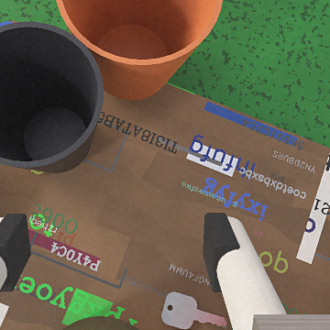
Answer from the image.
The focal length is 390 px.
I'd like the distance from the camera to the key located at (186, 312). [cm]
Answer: 28.3 cm
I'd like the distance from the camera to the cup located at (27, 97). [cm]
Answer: 26.3 cm
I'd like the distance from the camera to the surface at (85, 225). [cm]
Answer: 28.5 cm
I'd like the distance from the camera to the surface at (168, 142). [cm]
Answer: 30.3 cm
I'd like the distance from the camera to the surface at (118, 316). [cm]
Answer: 27.9 cm
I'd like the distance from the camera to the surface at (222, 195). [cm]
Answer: 30.3 cm
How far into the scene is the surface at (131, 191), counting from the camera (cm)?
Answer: 29.4 cm
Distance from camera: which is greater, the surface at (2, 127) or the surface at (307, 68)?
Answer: The surface at (307, 68)
